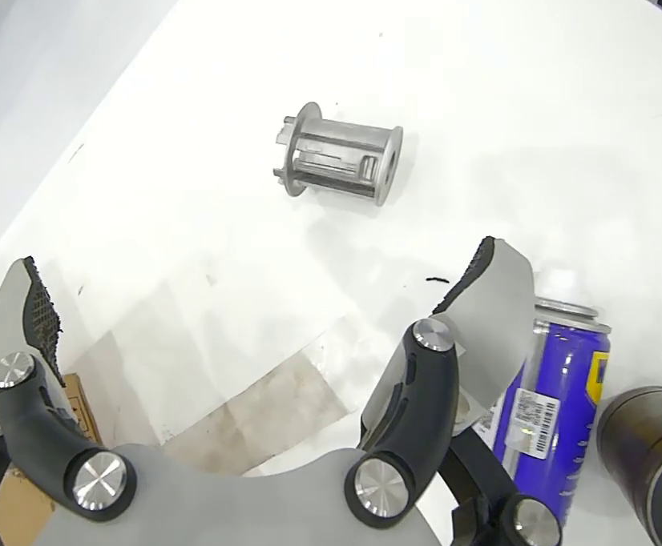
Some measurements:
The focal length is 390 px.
**is the spot at pixel x=341, y=5 behind the spot at pixel x=34, y=78 depth-wise**
No.

**Guess how far the spot at pixel x=462, y=238 is from the lens. Round it.**
About 9 inches.

**Is the spot at pixel x=26, y=53 or the spot at pixel x=280, y=344 the nearer one?**
The spot at pixel x=280, y=344.

**the depth at the spot at pixel x=393, y=277? Round it.**
About 10 inches.

